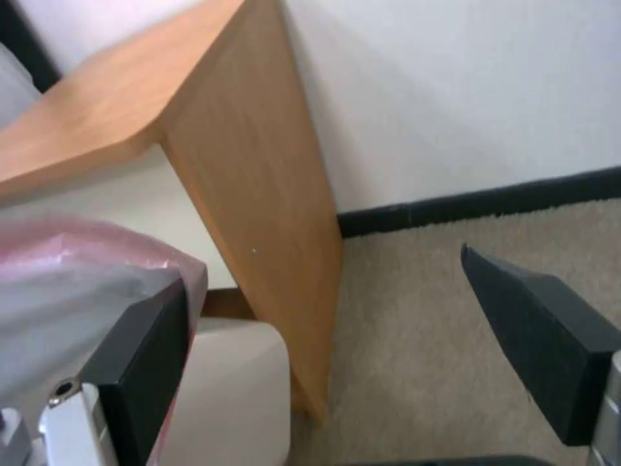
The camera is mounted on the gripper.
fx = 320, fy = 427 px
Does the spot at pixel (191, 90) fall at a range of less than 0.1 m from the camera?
Nope.

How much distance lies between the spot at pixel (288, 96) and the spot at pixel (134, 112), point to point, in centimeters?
26.8 cm.

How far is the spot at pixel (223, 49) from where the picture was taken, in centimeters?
33.4 cm.

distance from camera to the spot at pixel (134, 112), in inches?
10.4 in.

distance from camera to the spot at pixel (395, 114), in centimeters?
55.4 cm.

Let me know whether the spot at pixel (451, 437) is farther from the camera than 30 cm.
Yep.

